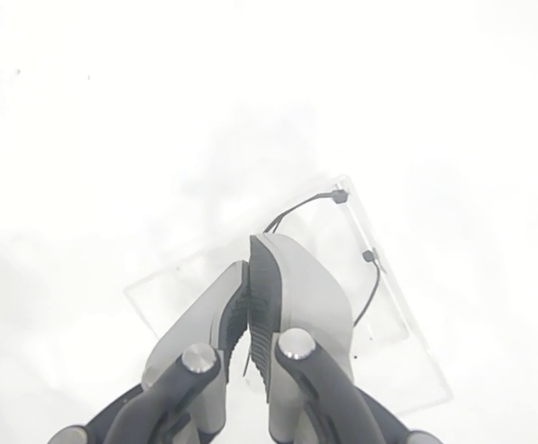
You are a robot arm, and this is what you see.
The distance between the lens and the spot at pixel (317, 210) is 163 mm.
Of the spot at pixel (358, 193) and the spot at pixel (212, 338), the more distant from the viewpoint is the spot at pixel (358, 193).
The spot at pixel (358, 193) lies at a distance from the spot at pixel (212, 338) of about 99 mm.
